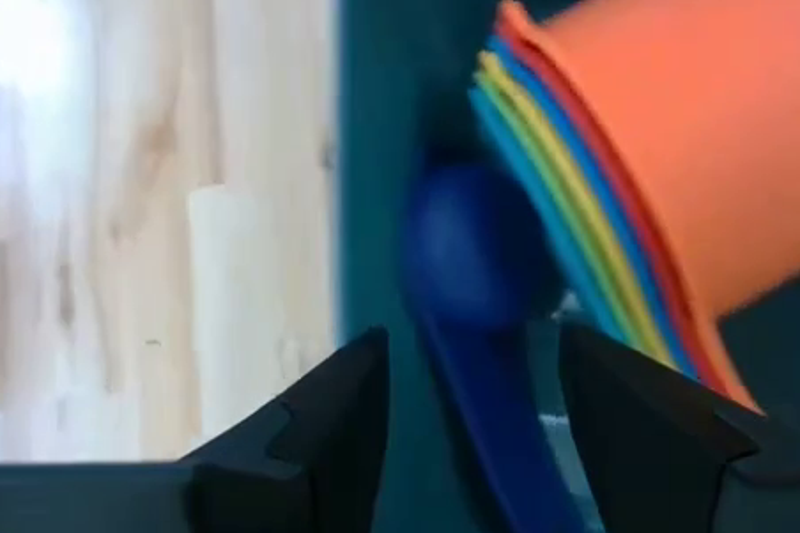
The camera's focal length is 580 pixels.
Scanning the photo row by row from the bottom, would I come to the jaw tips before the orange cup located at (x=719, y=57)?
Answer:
yes
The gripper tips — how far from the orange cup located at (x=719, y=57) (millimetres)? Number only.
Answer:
78
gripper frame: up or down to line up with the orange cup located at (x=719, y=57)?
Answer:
up
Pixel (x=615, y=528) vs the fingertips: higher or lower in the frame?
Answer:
lower
